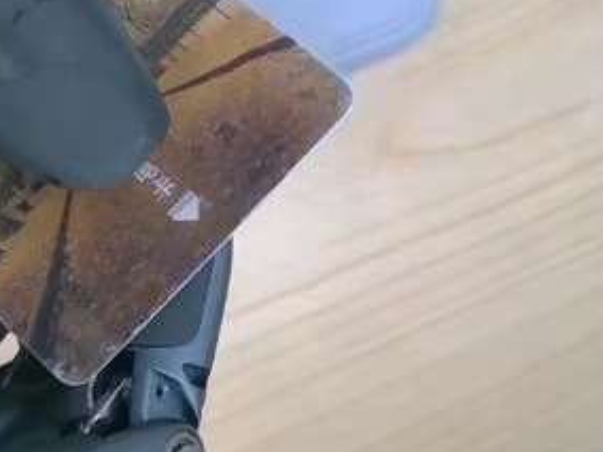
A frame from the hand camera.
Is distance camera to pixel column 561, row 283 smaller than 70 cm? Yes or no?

Yes.

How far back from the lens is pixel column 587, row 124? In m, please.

0.279 m.

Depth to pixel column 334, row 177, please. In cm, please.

25.3 cm.

